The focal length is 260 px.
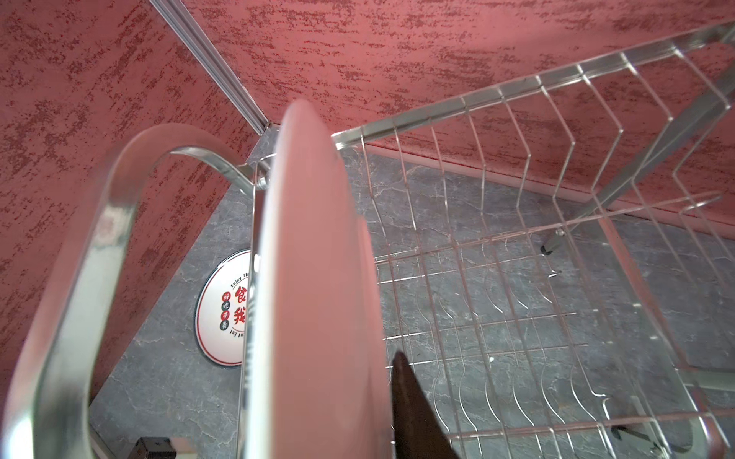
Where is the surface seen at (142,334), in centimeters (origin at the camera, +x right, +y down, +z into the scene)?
(-47.6, 22.1, 55.6)

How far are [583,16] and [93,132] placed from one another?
724mm

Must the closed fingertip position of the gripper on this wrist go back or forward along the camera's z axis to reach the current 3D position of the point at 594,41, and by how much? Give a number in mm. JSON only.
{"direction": "forward", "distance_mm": 174}

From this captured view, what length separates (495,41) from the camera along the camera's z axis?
1.013ft

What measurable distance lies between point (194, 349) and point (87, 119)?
42.9cm

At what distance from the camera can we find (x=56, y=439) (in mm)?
77

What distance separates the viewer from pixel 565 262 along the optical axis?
0.410 metres

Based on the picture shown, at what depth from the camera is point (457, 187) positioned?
0.506 m

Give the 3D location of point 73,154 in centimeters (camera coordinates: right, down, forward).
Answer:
(-49.4, -11.2, 43.9)

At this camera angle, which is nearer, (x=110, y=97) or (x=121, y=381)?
(x=110, y=97)

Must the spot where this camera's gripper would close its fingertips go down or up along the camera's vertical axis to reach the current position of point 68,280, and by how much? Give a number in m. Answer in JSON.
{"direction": "up", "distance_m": 0.034}

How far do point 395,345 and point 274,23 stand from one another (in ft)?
1.776

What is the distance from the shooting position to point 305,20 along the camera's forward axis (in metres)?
0.403

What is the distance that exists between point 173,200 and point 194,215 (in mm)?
65

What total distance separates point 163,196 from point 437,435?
711mm

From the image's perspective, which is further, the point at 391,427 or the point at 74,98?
the point at 74,98

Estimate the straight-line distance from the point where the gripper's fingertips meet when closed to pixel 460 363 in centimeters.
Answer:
36.5

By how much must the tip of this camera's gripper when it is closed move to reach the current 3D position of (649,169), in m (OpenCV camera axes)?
(0.241, -0.094, 0.122)

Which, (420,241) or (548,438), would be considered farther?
(420,241)

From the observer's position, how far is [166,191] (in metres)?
0.585

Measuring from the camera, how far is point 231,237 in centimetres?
59.8

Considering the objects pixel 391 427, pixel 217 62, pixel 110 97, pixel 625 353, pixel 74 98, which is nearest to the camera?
pixel 391 427

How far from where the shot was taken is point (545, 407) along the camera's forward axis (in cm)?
35.0

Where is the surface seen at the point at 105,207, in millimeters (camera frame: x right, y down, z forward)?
(-94, -6, 94)

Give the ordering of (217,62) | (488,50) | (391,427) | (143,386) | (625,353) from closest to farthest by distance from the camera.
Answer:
(391,427), (488,50), (625,353), (143,386), (217,62)

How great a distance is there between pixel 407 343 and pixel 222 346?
327 mm

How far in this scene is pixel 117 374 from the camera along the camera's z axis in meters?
0.533
